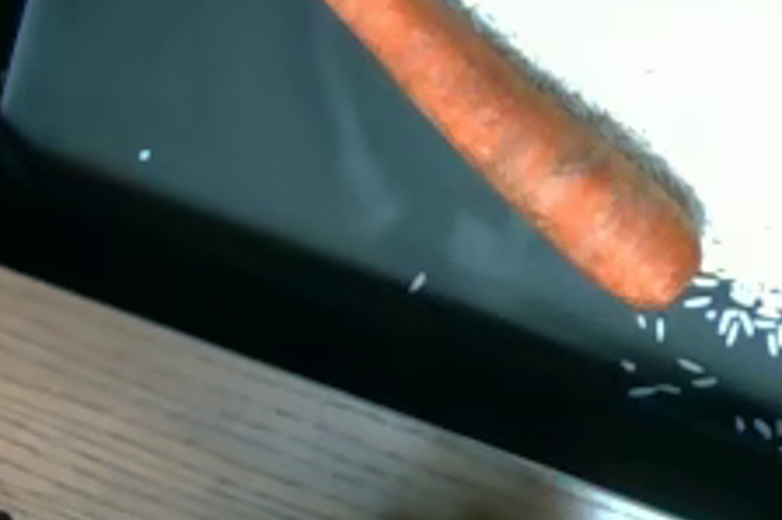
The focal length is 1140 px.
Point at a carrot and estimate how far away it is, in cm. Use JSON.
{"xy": [560, 169], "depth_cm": 26.8}
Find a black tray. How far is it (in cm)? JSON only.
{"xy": [116, 151], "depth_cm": 30.3}
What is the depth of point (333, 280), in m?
0.302
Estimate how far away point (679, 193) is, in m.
0.288
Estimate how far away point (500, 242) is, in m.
0.295
